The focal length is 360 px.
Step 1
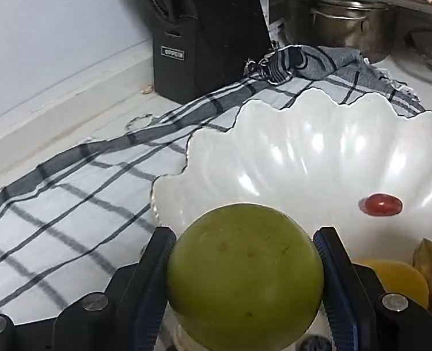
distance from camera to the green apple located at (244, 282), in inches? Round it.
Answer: Close to 3 inches.
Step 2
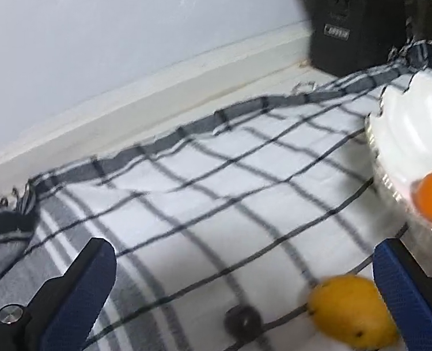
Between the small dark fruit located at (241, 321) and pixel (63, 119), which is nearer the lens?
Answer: The small dark fruit located at (241, 321), it seems.
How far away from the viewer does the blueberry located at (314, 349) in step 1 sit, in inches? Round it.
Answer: Depth: 8 inches.
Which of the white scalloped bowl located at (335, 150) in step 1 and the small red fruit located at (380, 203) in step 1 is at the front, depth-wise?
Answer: The small red fruit is closer.
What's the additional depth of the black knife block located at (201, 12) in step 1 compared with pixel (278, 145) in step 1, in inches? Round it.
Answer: The black knife block located at (201, 12) in step 1 is farther by 2 inches.
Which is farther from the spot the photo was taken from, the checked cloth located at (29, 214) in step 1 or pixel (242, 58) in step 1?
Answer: Pixel (242, 58) in step 1, by depth.
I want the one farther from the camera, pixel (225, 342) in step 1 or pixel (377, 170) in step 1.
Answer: Pixel (377, 170) in step 1 is the more distant one.
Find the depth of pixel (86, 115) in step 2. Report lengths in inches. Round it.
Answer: Around 16 inches.
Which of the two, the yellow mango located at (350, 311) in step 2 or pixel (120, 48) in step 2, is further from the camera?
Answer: I think pixel (120, 48) in step 2.
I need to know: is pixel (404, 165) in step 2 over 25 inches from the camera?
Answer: no
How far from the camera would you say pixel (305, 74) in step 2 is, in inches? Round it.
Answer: The camera is 20 inches from pixel (305, 74) in step 2.
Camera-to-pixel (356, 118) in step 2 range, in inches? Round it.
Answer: Depth: 16 inches.
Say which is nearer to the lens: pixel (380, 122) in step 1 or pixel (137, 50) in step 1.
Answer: It's pixel (380, 122) in step 1.
